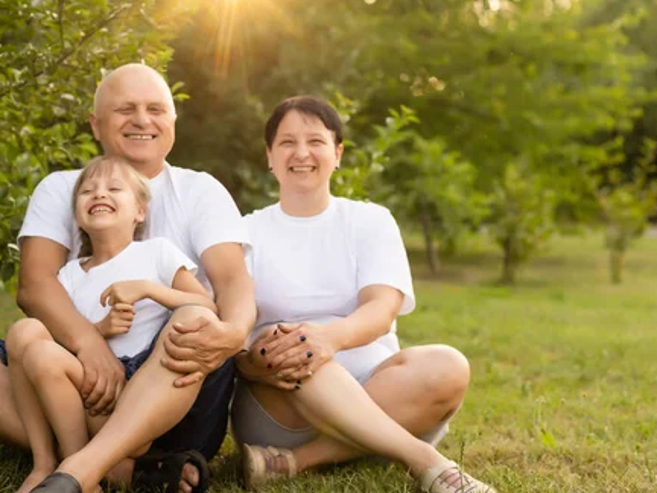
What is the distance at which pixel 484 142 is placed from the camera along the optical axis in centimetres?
1307

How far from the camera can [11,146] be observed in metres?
4.40

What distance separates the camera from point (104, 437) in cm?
277

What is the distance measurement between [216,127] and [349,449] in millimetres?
4966

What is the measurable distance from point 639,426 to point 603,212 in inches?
386

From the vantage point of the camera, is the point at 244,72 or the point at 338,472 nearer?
the point at 338,472

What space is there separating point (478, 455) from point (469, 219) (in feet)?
30.5

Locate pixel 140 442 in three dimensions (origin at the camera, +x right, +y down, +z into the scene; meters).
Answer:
(-0.55, 0.57, 2.84)

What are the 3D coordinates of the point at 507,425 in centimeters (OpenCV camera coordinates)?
(77, 77, 419)

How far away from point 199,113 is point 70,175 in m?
4.92

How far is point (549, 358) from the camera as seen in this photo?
20.1ft

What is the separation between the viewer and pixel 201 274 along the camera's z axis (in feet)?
10.7

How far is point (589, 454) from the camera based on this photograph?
12.0 feet

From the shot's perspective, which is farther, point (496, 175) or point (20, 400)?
point (496, 175)

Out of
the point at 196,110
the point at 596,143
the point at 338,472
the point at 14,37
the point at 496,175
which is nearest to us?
the point at 338,472

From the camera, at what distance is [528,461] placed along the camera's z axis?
11.8 ft

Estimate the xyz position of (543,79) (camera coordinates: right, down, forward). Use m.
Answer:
(3.06, -2.37, 13.85)

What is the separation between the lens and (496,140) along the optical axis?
13.0 metres

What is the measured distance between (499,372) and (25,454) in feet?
9.65

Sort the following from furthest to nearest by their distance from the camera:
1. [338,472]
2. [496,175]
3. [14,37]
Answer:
[496,175] → [14,37] → [338,472]

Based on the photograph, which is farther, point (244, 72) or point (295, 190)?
point (244, 72)

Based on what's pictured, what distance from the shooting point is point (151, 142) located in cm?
326

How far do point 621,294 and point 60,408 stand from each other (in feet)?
31.1
